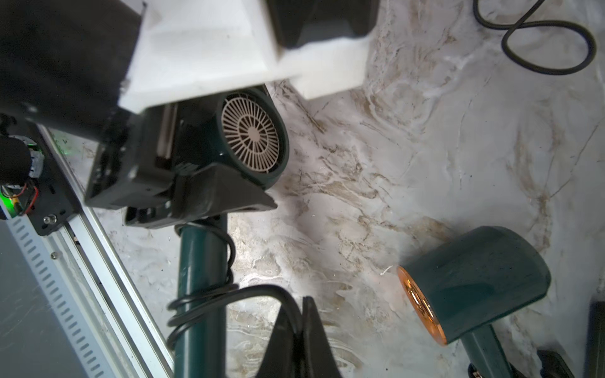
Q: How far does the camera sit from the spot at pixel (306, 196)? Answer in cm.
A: About 27 cm.
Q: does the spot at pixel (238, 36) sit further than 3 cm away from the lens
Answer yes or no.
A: Yes.
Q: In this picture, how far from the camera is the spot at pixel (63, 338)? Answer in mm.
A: About 311 mm.
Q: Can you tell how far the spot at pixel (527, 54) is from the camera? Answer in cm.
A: About 25 cm.
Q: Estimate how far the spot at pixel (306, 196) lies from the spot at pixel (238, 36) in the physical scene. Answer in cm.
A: About 22 cm.
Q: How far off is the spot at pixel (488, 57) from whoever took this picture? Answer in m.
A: About 0.25 m.
